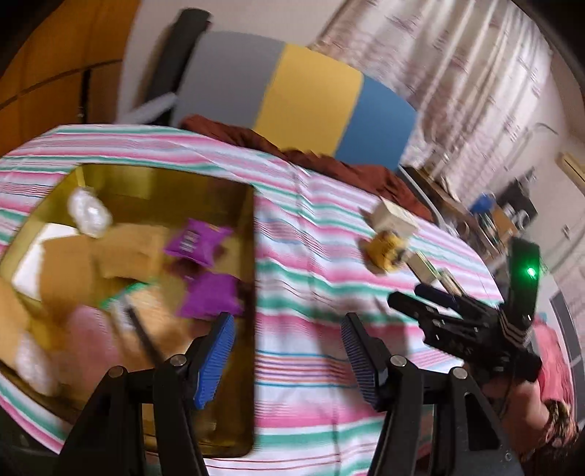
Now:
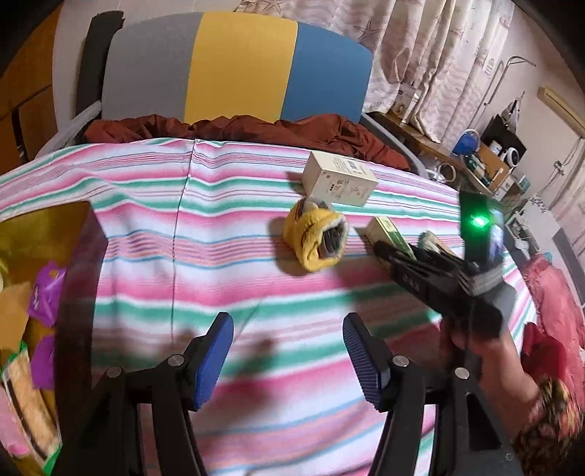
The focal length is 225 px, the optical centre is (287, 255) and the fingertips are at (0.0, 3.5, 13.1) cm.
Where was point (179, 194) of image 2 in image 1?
[293, 203]
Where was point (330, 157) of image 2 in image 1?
[389, 203]
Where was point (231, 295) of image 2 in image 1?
[343, 277]
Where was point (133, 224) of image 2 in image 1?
[274, 215]
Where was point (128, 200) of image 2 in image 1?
[264, 196]
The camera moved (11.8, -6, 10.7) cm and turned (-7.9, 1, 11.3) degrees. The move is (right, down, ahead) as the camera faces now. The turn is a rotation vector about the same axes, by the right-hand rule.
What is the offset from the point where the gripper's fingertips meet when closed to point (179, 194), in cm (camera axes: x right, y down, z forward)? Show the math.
In image 1: (293, 203)
Lens distortion: too large to triangulate
Estimated depth ≈ 24.4 cm
Right of the camera ≈ -13.2 cm
Down from the camera ≈ -7.4 cm
Offset = (right, down, depth) - fingertips = (-13.2, -7.4, 24.4) - (0.0, 3.5, 13.1) = (-13.2, -10.9, 11.3) cm
Between the fingers? no
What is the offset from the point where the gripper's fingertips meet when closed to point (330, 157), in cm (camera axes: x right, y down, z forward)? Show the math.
In image 1: (389, 203)
Lens distortion: too large to triangulate
Estimated depth ≈ 29.3 cm
Right of the camera ≈ 6.0 cm
Down from the camera ≈ -13.9 cm
Offset = (right, down, depth) - fingertips = (6.0, -13.9, 29.3) - (0.0, 3.5, 13.1) = (6.0, -17.4, 16.2) cm
Between the fingers? no
